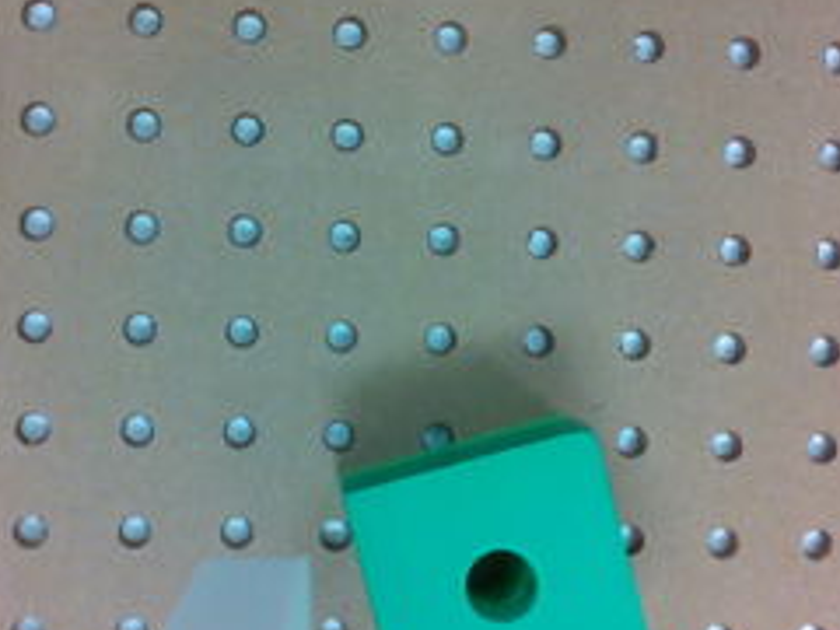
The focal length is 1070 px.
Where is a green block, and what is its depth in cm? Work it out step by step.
Location: (498, 575)
Endpoints: (376, 609), (622, 543)
Size in pixels = sqrt((622 - 376)**2 + (609 - 543)**2) = 255 px
Real size ~ 5.9 cm
Depth = focal length * real size / size in pixels = 1070 * 5.9 / 255 = 24.8 cm
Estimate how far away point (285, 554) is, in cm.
27.3
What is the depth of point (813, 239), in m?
0.282
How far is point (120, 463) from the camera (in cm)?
26.9
